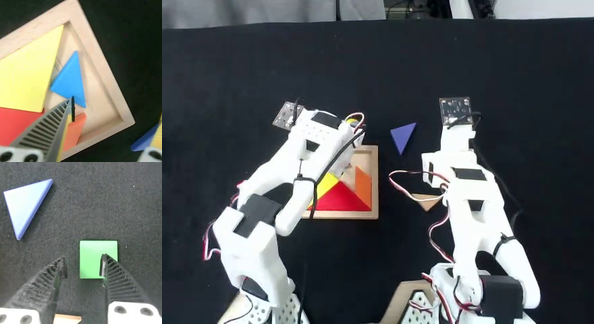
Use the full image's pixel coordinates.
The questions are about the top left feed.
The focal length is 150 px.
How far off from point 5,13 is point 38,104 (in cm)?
6.7

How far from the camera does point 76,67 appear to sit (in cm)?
11.6

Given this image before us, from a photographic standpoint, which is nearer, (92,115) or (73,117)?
(73,117)

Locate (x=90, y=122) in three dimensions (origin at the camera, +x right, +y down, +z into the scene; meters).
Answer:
(0.009, 0.040, 0.148)

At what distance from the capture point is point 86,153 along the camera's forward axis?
0.161 meters

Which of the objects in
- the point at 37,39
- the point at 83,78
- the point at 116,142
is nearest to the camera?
the point at 37,39

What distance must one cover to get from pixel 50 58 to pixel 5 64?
0.030 meters

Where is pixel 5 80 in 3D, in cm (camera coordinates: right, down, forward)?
(-5.3, 0.0, 10.9)

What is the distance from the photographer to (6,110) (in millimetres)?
120

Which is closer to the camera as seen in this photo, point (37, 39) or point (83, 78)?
point (37, 39)

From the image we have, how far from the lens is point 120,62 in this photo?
123 millimetres

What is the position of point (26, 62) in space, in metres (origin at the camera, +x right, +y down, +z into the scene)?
(-0.037, -0.013, 0.106)

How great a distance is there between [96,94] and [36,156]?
7.4cm

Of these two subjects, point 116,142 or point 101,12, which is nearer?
point 101,12

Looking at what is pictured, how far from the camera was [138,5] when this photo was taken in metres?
0.108

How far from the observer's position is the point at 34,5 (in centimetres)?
9.6

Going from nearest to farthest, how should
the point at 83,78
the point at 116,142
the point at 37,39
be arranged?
1. the point at 37,39
2. the point at 83,78
3. the point at 116,142

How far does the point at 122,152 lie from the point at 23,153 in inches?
5.06

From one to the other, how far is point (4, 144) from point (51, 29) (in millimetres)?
106

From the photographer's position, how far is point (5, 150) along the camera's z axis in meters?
0.073

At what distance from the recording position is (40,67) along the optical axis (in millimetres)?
109

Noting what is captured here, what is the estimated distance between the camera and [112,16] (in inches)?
4.23

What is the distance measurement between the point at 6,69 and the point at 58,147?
62 millimetres
